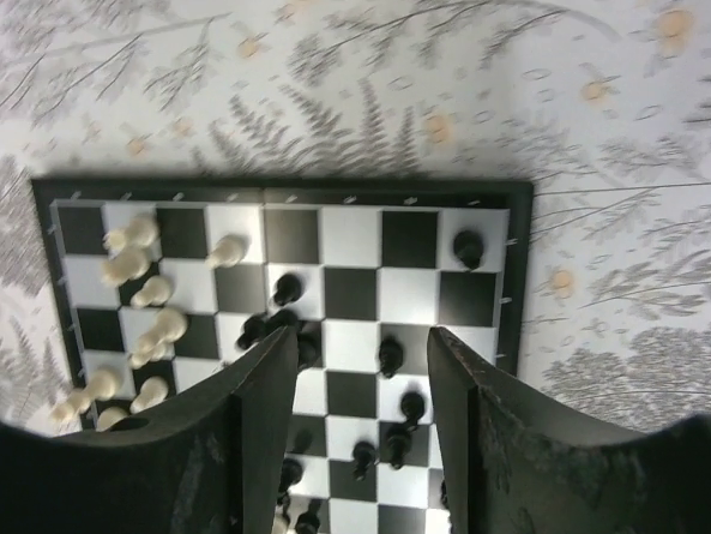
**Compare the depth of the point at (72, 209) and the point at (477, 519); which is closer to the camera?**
The point at (477, 519)

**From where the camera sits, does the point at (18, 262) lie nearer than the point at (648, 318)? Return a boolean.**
False

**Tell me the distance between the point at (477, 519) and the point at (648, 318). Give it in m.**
0.219 m

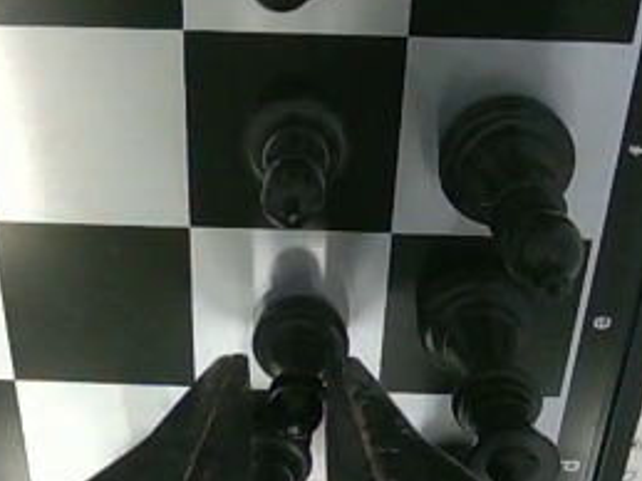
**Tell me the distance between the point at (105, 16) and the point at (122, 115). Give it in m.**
0.015 m

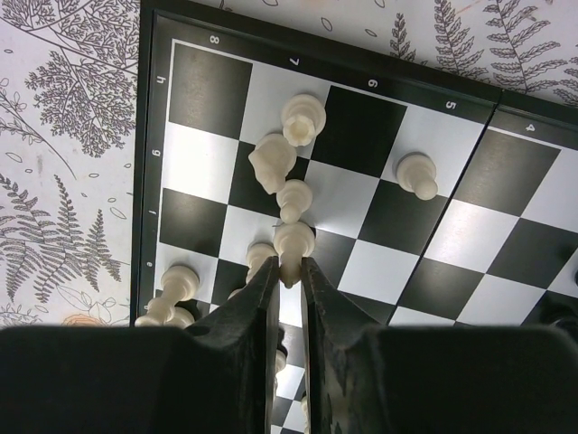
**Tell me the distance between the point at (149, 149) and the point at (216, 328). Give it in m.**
0.110 m

